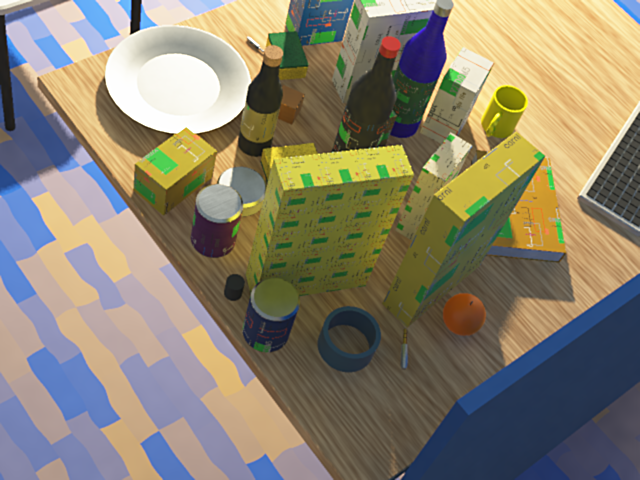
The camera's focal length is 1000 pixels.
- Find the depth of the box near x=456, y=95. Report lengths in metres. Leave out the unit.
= 1.75
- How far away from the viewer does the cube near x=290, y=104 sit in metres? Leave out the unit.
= 1.78
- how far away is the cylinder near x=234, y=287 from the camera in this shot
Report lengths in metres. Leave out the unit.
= 1.56
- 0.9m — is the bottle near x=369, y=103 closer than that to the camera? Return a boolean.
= false
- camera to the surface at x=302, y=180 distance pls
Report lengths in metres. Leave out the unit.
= 1.36
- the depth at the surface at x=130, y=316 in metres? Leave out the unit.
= 2.49
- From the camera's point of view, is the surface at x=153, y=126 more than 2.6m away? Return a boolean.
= false
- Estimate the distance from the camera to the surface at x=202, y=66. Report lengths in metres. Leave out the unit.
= 1.85
